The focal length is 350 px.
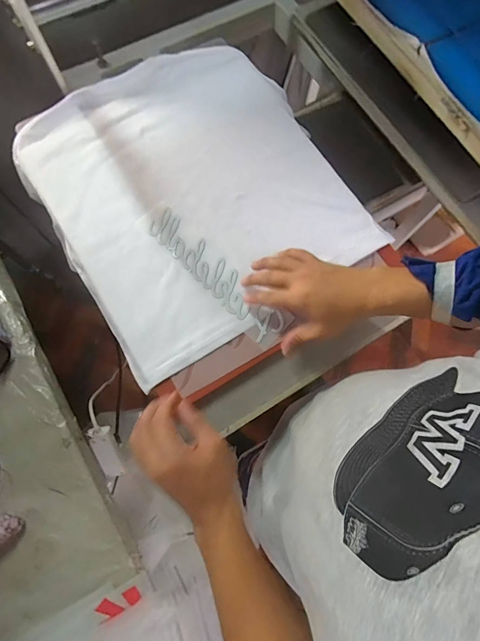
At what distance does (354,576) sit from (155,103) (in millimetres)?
651

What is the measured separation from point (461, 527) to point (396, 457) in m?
0.076

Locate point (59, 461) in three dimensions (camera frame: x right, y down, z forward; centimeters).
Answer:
(-28.3, 22.1, 54.3)

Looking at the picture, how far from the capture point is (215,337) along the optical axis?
1.549 ft

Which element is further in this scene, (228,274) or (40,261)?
(40,261)

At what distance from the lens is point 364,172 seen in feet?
2.252

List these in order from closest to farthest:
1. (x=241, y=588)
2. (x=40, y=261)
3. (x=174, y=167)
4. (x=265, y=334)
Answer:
(x=241, y=588) < (x=265, y=334) < (x=174, y=167) < (x=40, y=261)

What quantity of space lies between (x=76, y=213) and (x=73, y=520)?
0.463 m

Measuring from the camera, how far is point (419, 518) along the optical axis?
0.203 metres

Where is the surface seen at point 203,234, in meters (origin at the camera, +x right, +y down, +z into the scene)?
(-0.054, -0.128, 0.513)

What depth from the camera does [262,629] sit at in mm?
301

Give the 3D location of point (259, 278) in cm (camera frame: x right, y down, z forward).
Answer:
(2.6, -5.5, 45.1)

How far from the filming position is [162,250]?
49.9cm

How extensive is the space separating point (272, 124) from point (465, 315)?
41.1 centimetres

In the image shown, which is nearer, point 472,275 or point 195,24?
point 472,275

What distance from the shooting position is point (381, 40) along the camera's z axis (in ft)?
1.711

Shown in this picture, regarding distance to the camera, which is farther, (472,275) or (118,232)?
(118,232)

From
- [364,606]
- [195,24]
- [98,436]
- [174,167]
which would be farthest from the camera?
[195,24]

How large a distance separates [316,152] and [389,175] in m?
0.196

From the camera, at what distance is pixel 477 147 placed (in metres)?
0.473

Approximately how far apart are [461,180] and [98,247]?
571mm

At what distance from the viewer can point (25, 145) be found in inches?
21.49

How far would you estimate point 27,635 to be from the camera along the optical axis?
19.20 inches
